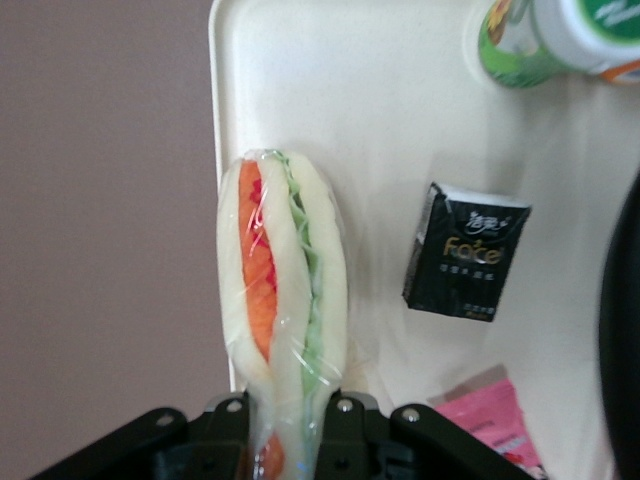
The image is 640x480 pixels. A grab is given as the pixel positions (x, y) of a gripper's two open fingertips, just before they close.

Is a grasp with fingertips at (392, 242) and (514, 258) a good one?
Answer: Yes

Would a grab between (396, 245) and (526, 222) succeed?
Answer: Yes

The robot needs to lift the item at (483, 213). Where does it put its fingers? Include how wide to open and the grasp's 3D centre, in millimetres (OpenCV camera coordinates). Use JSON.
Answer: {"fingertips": [[385, 244], [499, 312]], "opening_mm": 85, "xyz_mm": [74, 24, 237]}

